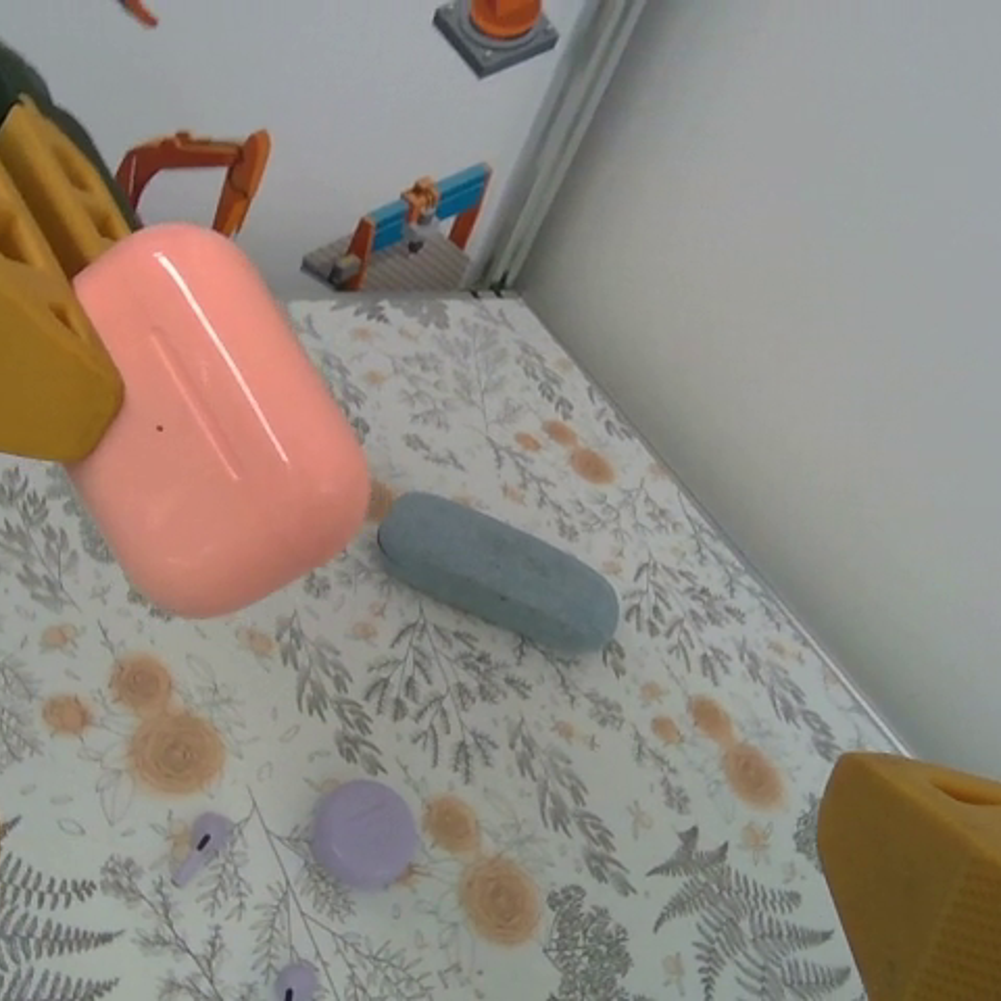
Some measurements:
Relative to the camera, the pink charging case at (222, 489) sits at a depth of 4.9in.
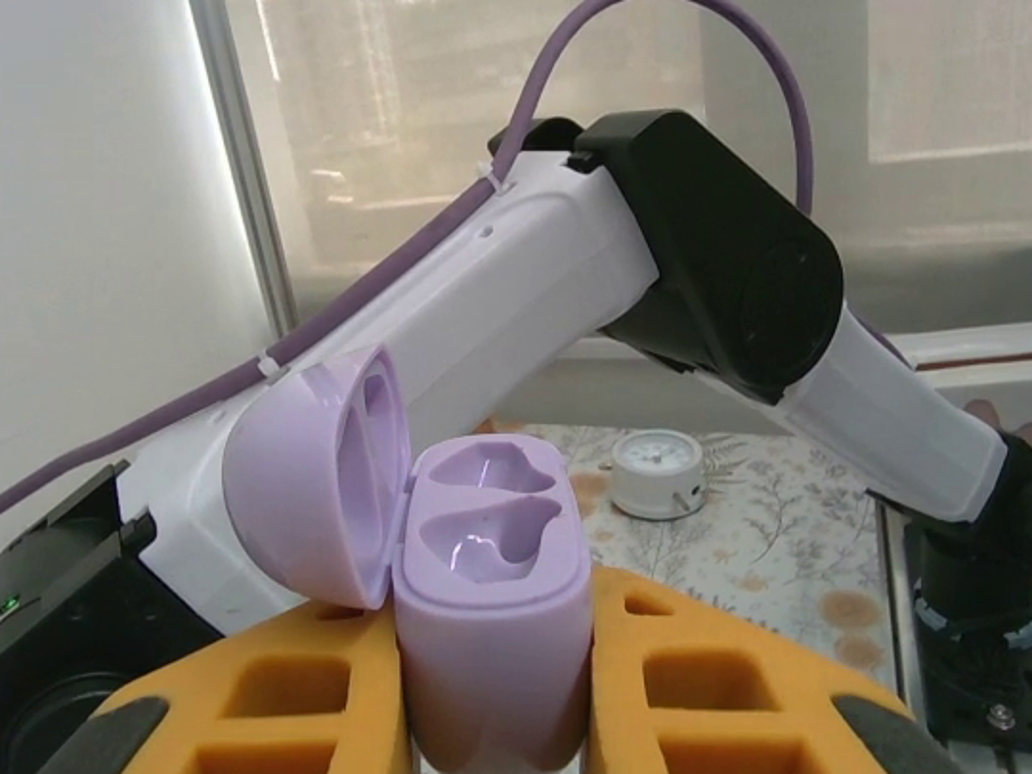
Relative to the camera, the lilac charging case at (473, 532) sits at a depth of 3.3in.
